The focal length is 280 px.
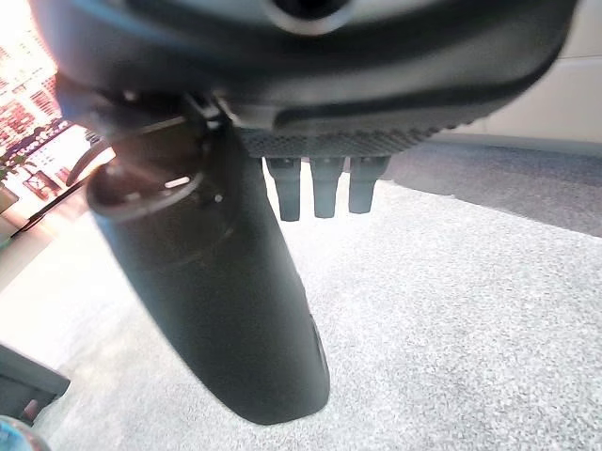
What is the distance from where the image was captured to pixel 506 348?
0.380 m

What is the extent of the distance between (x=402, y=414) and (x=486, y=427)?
0.328ft

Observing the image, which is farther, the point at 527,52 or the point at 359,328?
the point at 359,328

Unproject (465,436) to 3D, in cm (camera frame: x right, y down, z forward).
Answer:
(19.9, 24.6, 33.8)

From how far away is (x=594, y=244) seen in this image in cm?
41.0

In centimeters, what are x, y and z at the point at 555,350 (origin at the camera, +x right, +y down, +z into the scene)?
(31.9, 14.8, 35.0)

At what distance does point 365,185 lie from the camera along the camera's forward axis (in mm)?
118

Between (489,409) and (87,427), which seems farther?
(87,427)

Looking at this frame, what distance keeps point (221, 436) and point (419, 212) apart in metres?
0.587

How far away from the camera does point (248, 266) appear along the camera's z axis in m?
0.061

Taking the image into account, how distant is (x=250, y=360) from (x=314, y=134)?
0.053m

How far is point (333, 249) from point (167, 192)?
0.651 meters

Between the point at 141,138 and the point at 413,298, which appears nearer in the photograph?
the point at 141,138

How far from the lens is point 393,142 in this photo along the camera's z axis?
6.7 centimetres

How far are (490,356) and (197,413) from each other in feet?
1.686

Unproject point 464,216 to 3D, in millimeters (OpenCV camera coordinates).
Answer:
(331, -33, 572)

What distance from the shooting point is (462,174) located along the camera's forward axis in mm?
660

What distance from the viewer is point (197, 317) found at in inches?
2.37

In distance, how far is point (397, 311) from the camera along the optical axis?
0.499 metres

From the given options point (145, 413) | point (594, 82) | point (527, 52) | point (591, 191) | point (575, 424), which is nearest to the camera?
point (527, 52)

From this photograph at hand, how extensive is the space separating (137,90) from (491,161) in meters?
0.765

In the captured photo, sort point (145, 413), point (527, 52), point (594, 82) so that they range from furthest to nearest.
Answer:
1. point (145, 413)
2. point (594, 82)
3. point (527, 52)

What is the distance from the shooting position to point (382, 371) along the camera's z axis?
441 mm
